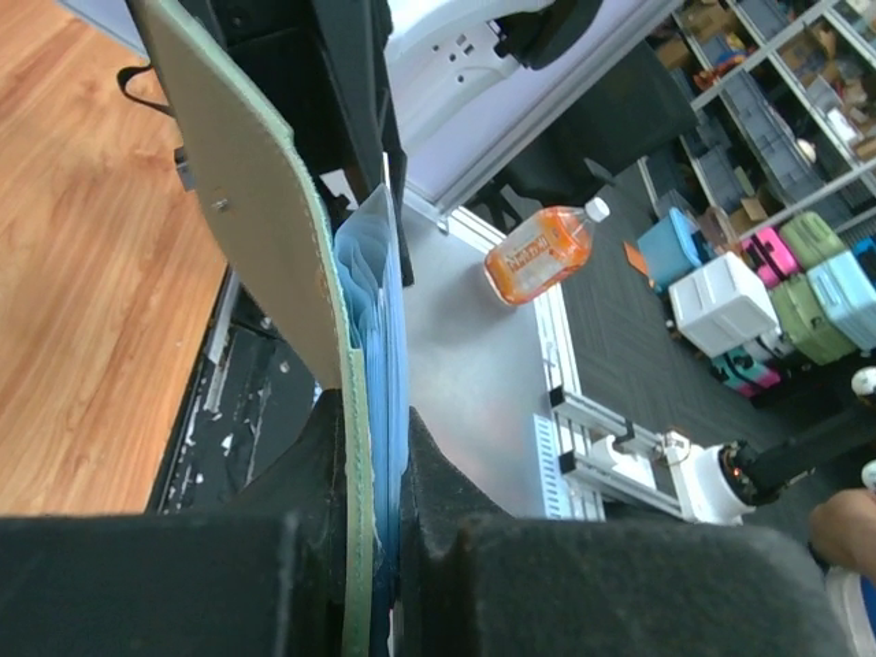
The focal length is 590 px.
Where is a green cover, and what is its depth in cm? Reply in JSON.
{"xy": [815, 336], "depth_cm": 366.2}
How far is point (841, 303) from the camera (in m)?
3.538
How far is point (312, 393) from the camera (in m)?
0.615
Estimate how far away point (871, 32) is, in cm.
414.1
